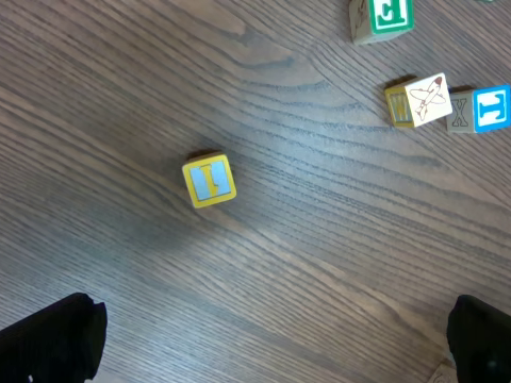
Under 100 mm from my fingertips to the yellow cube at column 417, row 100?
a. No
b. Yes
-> a.
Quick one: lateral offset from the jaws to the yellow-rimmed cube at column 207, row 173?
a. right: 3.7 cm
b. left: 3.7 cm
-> b.
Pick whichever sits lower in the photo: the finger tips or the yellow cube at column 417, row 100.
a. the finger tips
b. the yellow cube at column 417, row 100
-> a.
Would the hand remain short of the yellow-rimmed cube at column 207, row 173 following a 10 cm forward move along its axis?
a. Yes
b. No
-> a.
